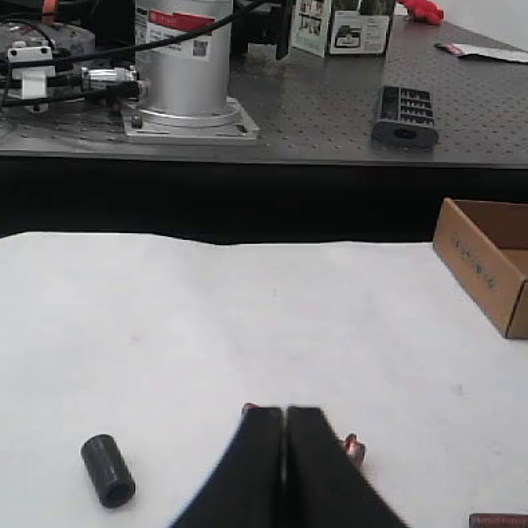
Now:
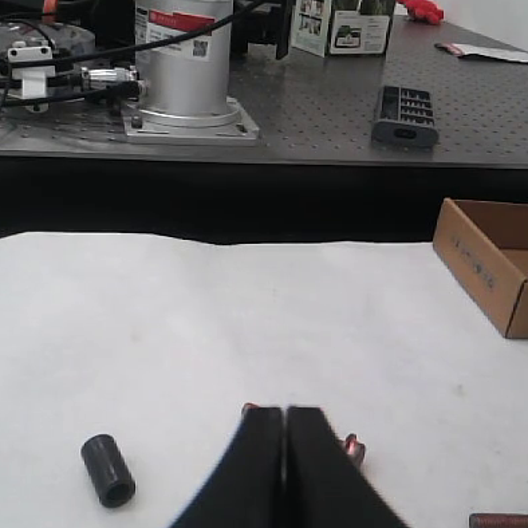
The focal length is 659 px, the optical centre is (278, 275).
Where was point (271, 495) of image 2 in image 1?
on the gripper
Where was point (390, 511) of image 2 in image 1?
on the gripper
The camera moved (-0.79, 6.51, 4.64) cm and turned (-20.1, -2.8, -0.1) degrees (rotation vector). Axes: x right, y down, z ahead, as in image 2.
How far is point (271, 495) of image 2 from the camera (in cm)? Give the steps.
In image 1: it moves with the camera, so can't triangulate
Depth ≈ 8.8 cm
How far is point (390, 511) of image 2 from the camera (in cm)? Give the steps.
In image 1: it moves with the camera, so can't triangulate
Depth ≈ 8.2 cm
